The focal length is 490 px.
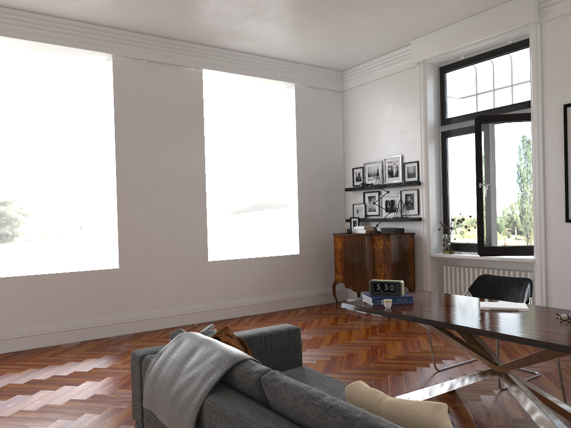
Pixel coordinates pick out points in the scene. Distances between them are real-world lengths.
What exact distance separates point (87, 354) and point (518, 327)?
4529mm

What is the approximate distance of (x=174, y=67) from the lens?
6.91 metres

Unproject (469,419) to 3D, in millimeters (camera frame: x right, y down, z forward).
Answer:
(1306, 1388, 3514)

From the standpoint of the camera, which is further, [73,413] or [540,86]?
[540,86]

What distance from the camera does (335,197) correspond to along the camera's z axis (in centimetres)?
854

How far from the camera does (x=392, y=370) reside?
15.4 ft

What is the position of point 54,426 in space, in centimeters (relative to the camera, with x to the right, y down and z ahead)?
(-169, 147, 361)

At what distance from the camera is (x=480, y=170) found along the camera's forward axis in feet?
20.1

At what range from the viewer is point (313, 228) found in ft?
27.1

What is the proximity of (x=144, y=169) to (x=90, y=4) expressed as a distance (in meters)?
2.07

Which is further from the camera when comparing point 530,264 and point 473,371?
point 530,264

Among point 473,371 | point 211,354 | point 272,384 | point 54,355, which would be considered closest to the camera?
point 272,384

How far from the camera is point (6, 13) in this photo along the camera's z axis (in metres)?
5.71

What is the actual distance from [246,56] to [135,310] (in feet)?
13.3

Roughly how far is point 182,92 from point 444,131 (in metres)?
3.82

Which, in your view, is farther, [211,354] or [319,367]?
[319,367]

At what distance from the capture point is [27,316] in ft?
19.2

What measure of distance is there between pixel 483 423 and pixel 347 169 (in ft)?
18.6

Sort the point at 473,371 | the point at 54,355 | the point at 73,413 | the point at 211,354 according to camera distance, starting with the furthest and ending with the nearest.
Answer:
the point at 54,355 > the point at 473,371 > the point at 73,413 > the point at 211,354

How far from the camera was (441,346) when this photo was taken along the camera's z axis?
549cm

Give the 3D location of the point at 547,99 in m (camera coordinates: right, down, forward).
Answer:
(3.02, -1.45, 5.71)

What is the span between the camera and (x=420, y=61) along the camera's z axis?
716 centimetres

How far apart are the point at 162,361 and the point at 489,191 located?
4795 mm
